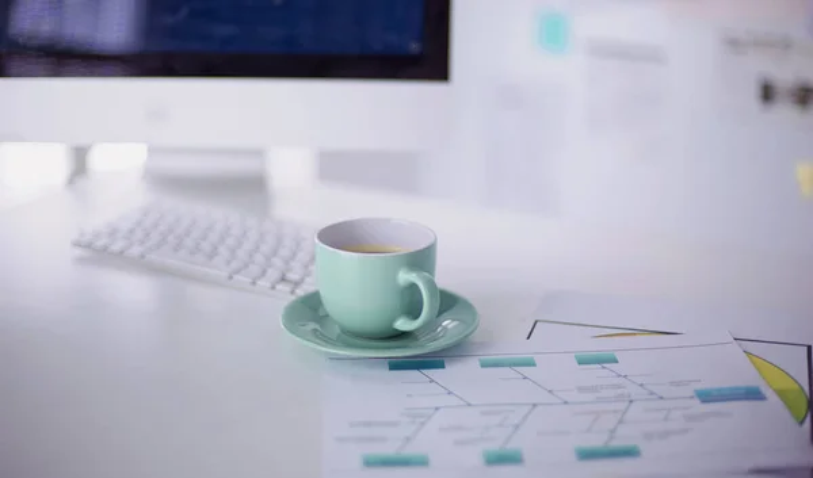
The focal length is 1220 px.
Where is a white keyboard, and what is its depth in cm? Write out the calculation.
Pixel: (212, 248)
Edges: (79, 234), (312, 264)
Size in pixels = √((312 − 79)² + (264 − 234)²) = 235 px
Real size ≈ 20.8 cm
Distance from the camera = focal length × real size / size in pixels = 1220 × 20.8 / 235 = 108.0 cm
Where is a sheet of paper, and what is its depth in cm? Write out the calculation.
Pixel: (759, 351)
Edges: (539, 305), (810, 378)
Size in pixels = √((810 − 539)² + (378 − 305)²) = 281 px
Real size ≈ 20.7 cm
Distance from the camera = focal length × real size / size in pixels = 1220 × 20.7 / 281 = 89.9 cm
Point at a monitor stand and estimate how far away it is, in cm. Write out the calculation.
Pixel: (229, 176)
Edges: (144, 176), (315, 176)
Size in pixels = 315 − 144 = 171 px
Real size ≈ 18.9 cm
Distance from the camera = focal length × real size / size in pixels = 1220 × 18.9 / 171 = 134.8 cm
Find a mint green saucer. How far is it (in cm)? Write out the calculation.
Pixel: (404, 344)
Edges: (282, 325), (476, 329)
Size in pixels = √((476 − 282)² + (329 − 325)²) = 194 px
Real size ≈ 14.3 cm
Distance from the camera = focal length × real size / size in pixels = 1220 × 14.3 / 194 = 89.9 cm
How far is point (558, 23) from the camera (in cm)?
165.8
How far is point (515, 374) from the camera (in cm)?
85.0
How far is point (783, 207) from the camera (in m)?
1.560
